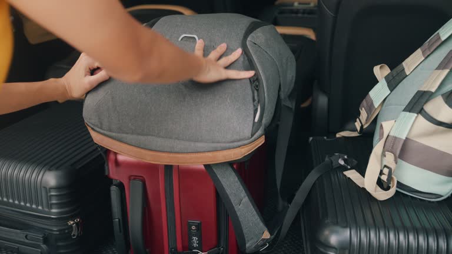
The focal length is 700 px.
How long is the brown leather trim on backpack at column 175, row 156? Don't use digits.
thirty-three centimetres

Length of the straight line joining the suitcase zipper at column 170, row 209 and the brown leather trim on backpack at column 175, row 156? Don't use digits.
nineteen centimetres

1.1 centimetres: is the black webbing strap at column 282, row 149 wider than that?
yes

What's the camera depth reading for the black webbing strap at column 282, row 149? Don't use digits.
one hundred sixty-one centimetres

